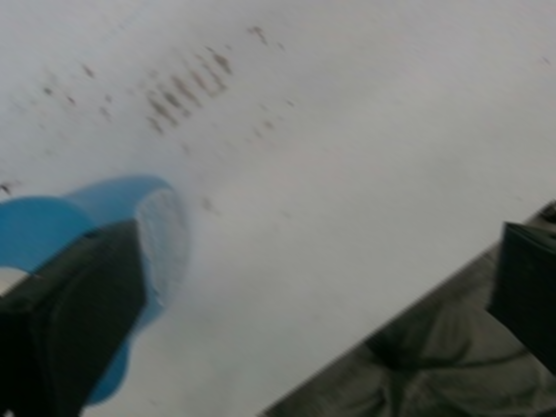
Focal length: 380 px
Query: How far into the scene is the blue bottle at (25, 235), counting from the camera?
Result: 120 millimetres
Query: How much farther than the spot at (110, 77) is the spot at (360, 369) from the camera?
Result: 162 millimetres
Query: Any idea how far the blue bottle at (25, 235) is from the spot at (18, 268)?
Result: 18 millimetres
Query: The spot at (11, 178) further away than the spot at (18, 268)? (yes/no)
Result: yes
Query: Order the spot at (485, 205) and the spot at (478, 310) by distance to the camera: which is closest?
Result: the spot at (485, 205)
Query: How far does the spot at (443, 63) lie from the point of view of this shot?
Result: 287 millimetres
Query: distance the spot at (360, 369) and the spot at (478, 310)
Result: 149 millimetres
